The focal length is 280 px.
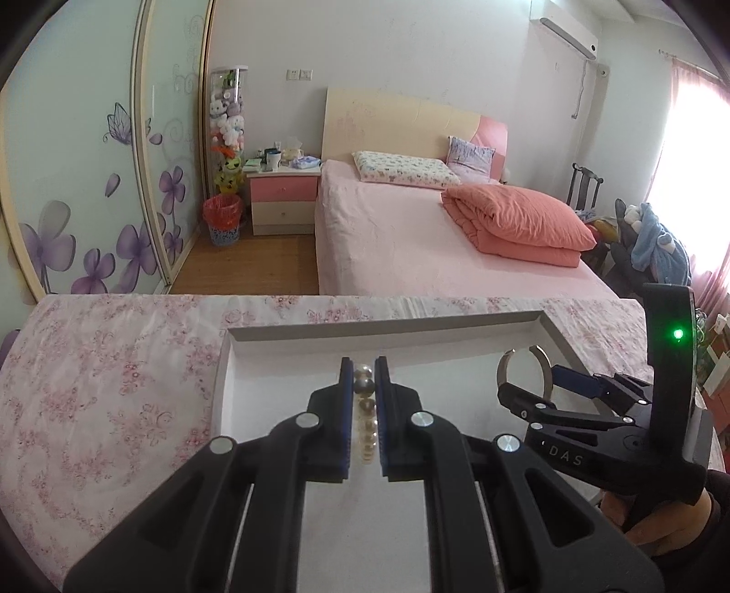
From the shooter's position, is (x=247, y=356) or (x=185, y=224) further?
(x=185, y=224)

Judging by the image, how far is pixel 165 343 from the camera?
21.6 cm

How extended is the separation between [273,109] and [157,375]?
1986mm

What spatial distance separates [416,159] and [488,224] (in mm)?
992

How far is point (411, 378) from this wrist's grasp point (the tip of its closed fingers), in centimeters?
11.0

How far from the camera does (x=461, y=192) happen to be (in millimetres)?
1235

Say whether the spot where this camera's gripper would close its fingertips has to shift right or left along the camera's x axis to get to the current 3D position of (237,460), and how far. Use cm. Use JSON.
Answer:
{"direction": "left", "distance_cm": 3.2}

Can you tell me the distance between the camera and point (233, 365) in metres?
0.203

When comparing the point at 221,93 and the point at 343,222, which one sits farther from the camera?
the point at 221,93

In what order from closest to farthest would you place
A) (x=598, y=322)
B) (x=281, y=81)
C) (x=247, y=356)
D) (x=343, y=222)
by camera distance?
(x=247, y=356) → (x=598, y=322) → (x=343, y=222) → (x=281, y=81)

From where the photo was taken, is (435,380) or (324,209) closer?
(435,380)

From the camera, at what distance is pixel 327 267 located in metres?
1.129

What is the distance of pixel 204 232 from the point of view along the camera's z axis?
1761mm

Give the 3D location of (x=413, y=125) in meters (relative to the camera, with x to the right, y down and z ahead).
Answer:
(0.356, -1.249, 1.734)

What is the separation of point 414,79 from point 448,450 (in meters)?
2.234

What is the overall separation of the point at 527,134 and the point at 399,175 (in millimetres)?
1535

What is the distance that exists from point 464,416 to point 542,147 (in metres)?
2.879

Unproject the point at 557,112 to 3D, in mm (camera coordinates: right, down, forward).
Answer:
(1868, -1783, 1762)

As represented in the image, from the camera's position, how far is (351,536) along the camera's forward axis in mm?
126

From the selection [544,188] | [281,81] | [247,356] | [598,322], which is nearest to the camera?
[247,356]

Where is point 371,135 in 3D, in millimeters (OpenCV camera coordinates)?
(54, -1144, 1746)

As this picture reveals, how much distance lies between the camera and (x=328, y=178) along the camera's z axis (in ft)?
5.095

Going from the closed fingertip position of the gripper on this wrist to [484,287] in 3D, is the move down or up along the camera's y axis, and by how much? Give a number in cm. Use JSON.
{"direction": "up", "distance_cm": 7.2}

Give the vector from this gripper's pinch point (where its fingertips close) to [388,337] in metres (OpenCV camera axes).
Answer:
(0.022, 0.000, 0.112)

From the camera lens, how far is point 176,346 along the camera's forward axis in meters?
0.217

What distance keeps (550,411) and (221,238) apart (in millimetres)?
1871

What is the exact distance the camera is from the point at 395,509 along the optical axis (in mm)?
143
